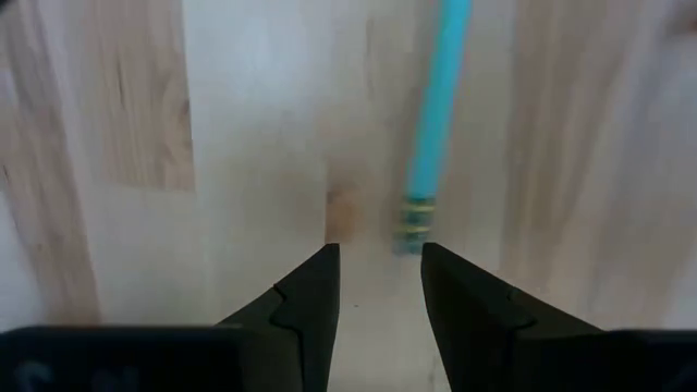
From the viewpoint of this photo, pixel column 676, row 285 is 4.3 inches away.
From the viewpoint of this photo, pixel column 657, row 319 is 4.5 inches away.
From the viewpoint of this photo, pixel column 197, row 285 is 4.5 inches away.
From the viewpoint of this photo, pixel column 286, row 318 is 2.4 inches away.
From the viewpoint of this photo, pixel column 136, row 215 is 4.3 inches away.
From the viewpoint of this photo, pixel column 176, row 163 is 4.3 inches away.
